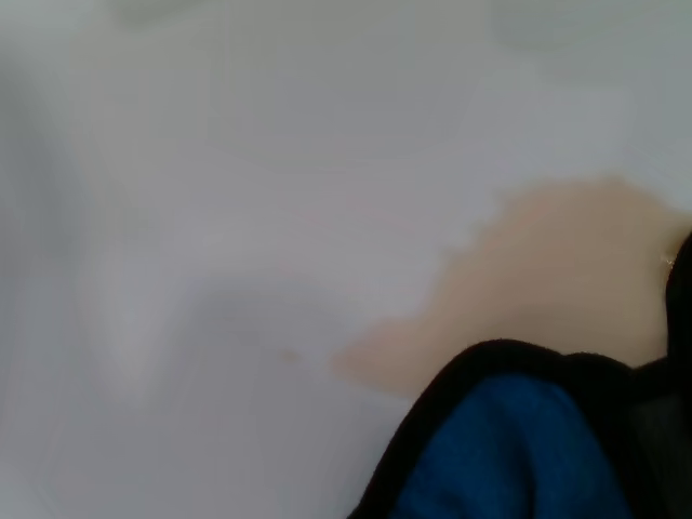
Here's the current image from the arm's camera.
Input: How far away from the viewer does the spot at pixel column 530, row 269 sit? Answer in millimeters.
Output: 211 millimeters
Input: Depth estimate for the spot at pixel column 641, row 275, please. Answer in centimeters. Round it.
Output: 20 centimeters
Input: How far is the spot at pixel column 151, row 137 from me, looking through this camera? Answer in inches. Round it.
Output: 10 inches
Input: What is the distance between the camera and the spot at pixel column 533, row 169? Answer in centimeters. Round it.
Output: 22 centimeters
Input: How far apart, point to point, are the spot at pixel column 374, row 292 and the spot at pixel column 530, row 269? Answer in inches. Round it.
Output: 2 inches
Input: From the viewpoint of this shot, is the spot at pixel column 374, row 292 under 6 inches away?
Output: No
